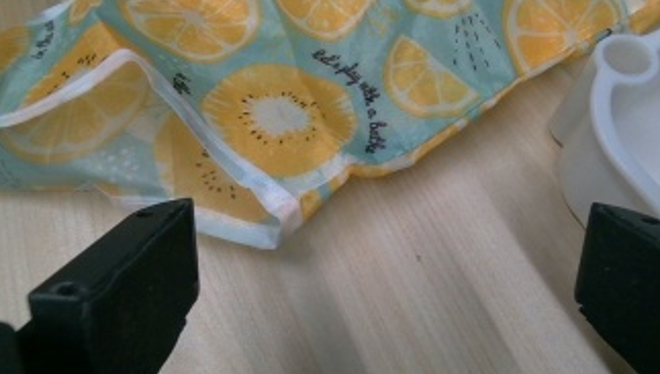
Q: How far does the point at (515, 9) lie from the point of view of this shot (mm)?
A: Approximately 148 mm.
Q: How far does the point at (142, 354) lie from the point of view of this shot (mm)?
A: Approximately 71 mm.
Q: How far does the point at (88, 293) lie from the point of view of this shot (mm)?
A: Approximately 58 mm.
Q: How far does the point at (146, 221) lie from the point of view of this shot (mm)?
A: Approximately 79 mm.
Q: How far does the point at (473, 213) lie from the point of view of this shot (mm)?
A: Approximately 142 mm.
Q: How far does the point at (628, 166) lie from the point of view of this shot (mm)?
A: Approximately 103 mm.
